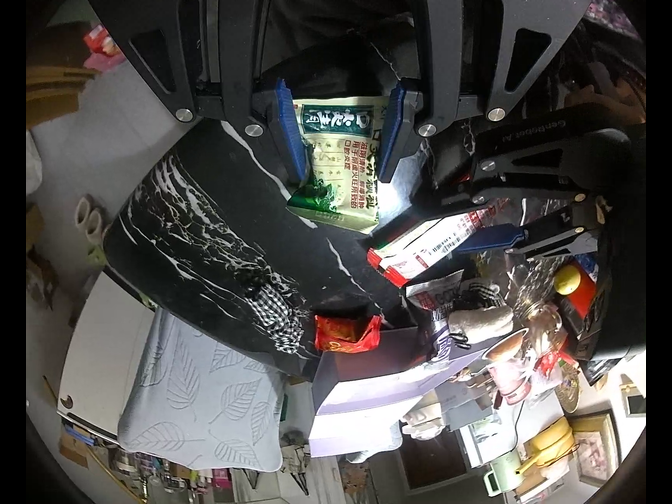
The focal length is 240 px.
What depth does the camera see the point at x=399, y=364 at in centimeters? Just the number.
24

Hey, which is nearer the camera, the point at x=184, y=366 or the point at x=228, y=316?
point at x=228, y=316

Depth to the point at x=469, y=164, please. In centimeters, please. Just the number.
14

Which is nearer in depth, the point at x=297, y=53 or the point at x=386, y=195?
point at x=297, y=53

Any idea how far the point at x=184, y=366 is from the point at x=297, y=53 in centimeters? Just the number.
52

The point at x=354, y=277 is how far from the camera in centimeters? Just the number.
20

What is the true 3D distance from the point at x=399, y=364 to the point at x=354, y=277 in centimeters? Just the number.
13

